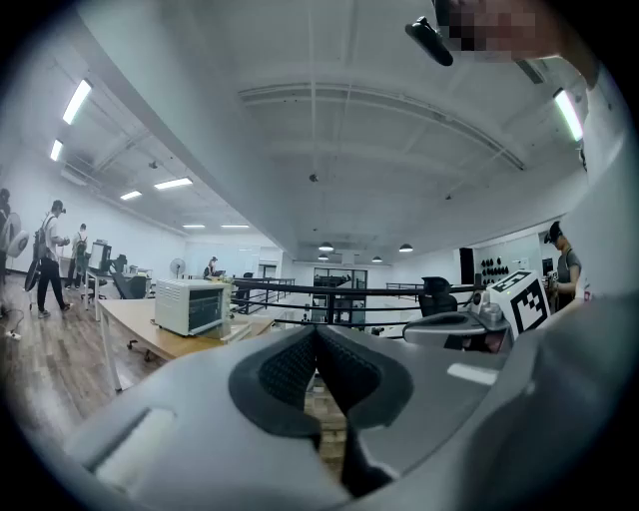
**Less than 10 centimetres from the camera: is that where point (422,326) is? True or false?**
False

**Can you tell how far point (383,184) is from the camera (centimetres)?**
I'd estimate 339.4 centimetres.

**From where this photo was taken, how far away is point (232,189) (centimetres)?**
Roughly 186.2 centimetres.

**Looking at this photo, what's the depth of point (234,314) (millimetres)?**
It's roughly 1104 millimetres from the lens.

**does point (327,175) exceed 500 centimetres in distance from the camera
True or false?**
False

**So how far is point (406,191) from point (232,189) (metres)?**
roughly 4.006 metres

